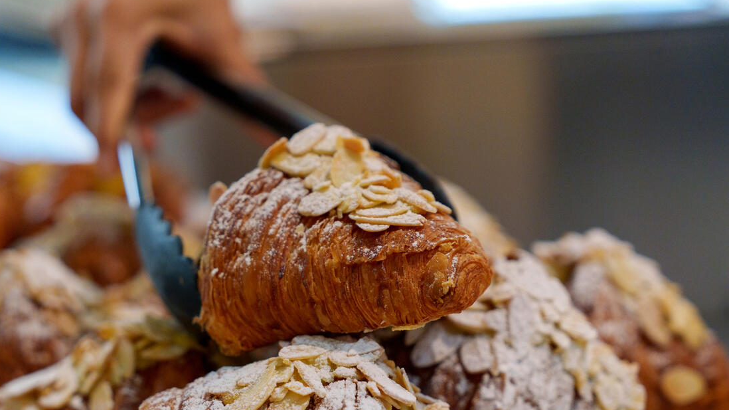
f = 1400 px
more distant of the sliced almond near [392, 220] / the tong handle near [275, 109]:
the tong handle
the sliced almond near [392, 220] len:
2.5 centimetres
